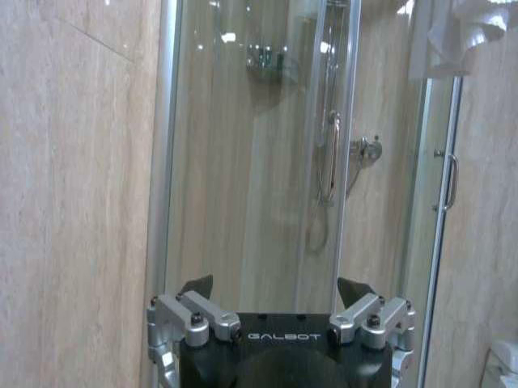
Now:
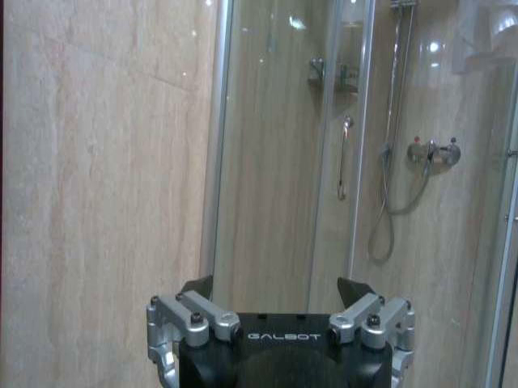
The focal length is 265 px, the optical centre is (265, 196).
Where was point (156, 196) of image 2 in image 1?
[89, 206]
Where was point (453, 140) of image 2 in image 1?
[376, 137]
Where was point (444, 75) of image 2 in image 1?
[368, 76]
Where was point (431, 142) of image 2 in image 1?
[363, 139]
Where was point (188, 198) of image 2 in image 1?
[130, 205]
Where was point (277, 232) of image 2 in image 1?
[251, 241]
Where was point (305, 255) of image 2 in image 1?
[287, 265]
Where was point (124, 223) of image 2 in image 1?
[40, 254]
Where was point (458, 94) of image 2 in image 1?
[380, 96]
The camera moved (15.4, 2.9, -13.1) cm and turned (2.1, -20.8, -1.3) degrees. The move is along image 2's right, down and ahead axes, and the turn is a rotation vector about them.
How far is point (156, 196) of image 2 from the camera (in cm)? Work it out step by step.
In image 1: (89, 206)
Lens distortion: small
Corrected for the turn = (89, 206) rotated by (-2.1, 20.8, 1.3) degrees = (204, 211)
Shift in x = 204 - 156 = 48 px
Pixels from centre = 204 - 265 = -61 px
Depth = (focal length · move right - pixels from centre · move ahead) / shift = (265 · 15.4 - (-61) · (-13.1)) / 48 = (4081 - 799.1) / 48 = 3281.9 / 48 = 68.4 cm
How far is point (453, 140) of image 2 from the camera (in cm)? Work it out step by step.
In image 1: (376, 137)
Lens distortion: small, but non-square pixels can throw off triangulation
Depth by eye ≈ 115.8 cm
